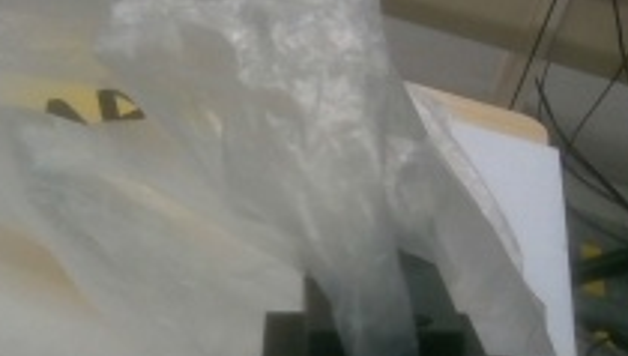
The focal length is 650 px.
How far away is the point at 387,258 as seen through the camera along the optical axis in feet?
0.29

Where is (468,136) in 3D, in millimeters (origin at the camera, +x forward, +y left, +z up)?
(478, -111, 30)

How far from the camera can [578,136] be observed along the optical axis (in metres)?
1.83

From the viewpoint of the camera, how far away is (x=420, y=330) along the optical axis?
0.264 ft

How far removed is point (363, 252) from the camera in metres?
0.09

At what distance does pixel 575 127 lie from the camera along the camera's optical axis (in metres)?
1.81

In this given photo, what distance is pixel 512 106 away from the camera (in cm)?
175.9

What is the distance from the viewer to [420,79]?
2.34 metres

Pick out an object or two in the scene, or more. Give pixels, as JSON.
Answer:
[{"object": "bag", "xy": [267, 67]}]

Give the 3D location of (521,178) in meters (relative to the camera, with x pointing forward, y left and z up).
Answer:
(0.438, -0.138, -0.001)

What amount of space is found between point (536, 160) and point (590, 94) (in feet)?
4.49

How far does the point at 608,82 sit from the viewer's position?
165.5cm
